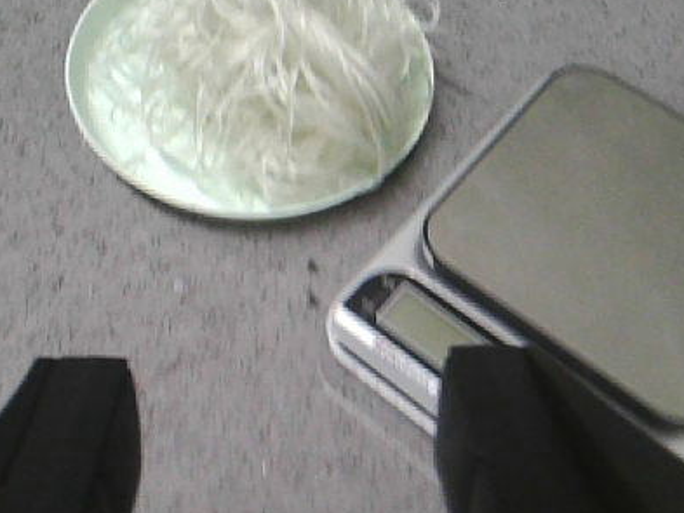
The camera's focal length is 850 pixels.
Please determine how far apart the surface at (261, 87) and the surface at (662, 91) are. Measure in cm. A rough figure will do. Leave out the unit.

23

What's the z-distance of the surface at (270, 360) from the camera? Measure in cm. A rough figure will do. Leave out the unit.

37

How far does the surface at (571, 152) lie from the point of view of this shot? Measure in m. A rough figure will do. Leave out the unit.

0.40

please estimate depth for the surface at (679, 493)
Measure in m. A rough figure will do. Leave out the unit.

0.09

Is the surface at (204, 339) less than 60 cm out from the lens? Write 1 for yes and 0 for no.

1

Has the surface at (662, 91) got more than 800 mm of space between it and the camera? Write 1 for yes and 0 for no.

0

